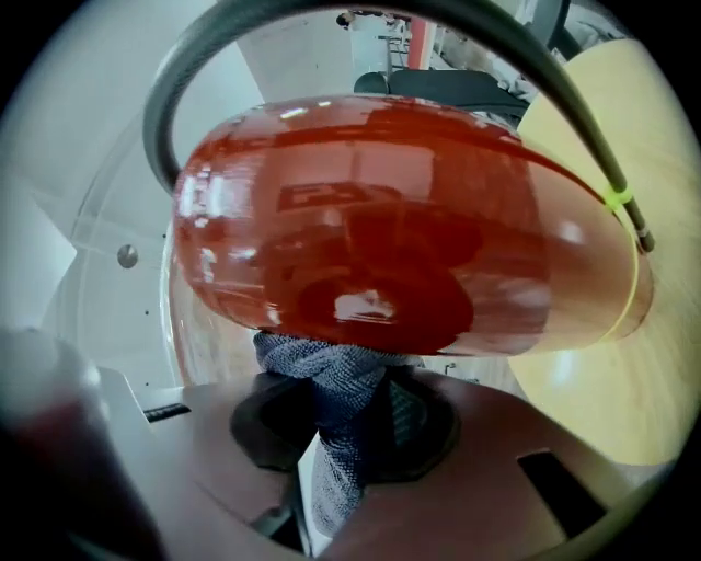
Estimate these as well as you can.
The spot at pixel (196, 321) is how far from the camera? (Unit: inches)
about 90.6 inches

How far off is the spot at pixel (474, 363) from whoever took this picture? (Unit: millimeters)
about 1105 millimeters

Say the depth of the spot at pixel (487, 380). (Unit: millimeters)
about 895 millimeters

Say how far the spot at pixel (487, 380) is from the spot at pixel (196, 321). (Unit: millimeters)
about 4004 millimeters

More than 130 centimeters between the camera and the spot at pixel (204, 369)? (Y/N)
Y

